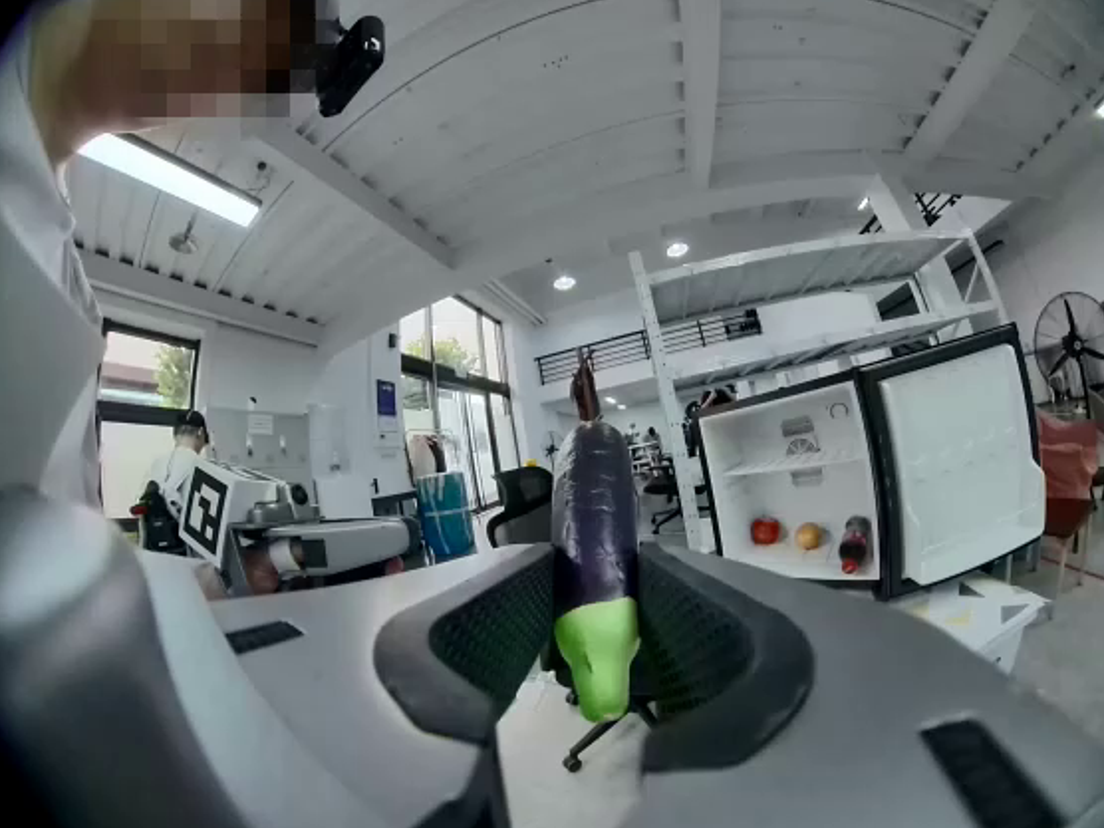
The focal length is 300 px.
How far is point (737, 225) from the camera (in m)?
4.791
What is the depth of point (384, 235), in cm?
170.4
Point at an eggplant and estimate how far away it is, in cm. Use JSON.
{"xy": [596, 517], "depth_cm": 11.0}
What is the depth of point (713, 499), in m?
0.721
